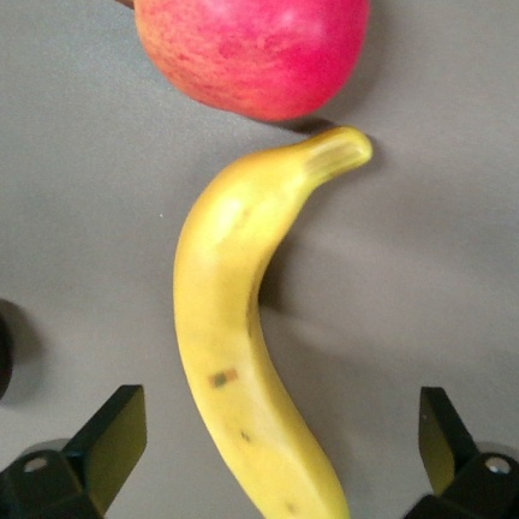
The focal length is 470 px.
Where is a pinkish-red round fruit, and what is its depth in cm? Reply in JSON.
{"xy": [248, 21], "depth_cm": 13.0}
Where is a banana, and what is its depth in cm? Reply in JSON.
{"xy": [238, 315], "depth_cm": 18.7}
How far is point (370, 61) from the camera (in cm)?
19.3
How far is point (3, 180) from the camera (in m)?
0.225
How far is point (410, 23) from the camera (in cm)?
18.8
